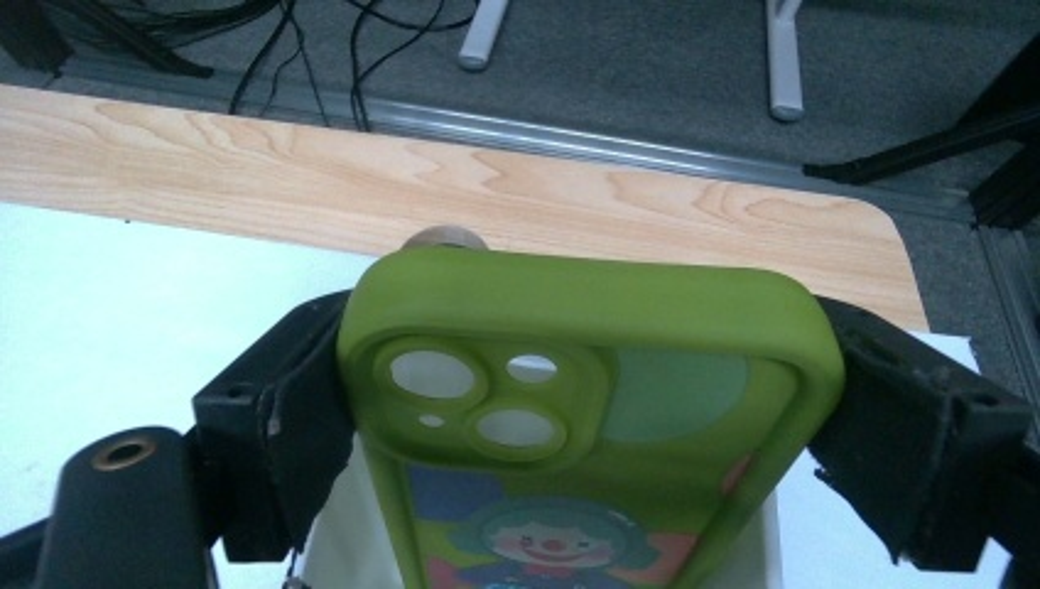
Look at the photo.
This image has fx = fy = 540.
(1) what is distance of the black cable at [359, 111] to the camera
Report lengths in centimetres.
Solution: 120.8 cm
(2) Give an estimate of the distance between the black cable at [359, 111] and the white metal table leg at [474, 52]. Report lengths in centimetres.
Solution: 31.1 cm
